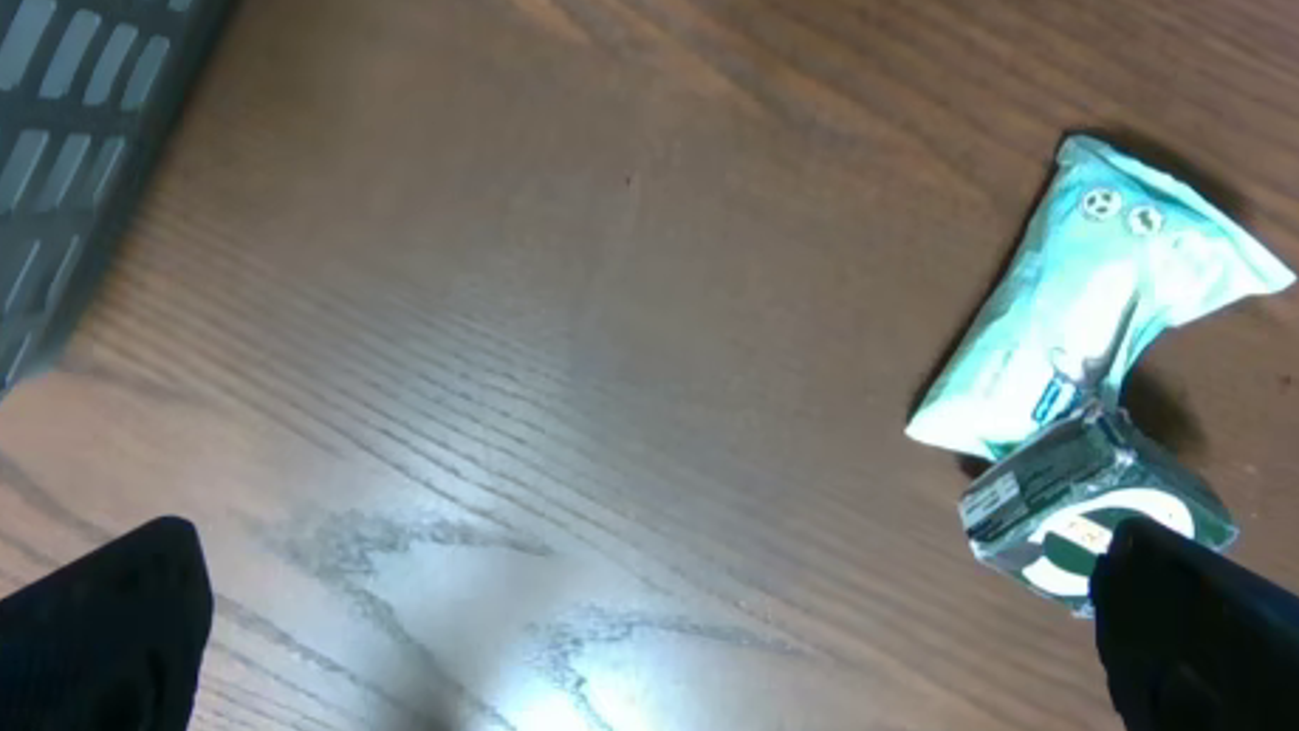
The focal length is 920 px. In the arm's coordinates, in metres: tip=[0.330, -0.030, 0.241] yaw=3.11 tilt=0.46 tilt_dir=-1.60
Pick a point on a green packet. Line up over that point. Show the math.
Green packet: pixel (1091, 475)
Spot straight below the gripper: (638, 345)
Error right in the image ≈ 0.144 m
Error up in the image ≈ -0.035 m
Image right, in the arm's axes = (cos(yaw), sin(yaw)) = (cos(3.11), sin(3.11)) = (-1.000, 0.032)
Image up, in the arm's axes = (-sin(yaw), cos(yaw)) = (-0.032, -1.000)
Move = error right · image right + error up · image up = 0.144 · (-1.000, 0.032) + (-0.035) · (-0.032, -1.000) = (-0.143, 0.040) m
New position = tip + move = (0.330, -0.030) + (-0.143, 0.040) = (0.187, 0.010) m
Length of the move = √((-0.143)² + 0.040²) = 0.148 m
Lined up before the move (within 0.02 m)? 0.148 ≥ 0.02, so no
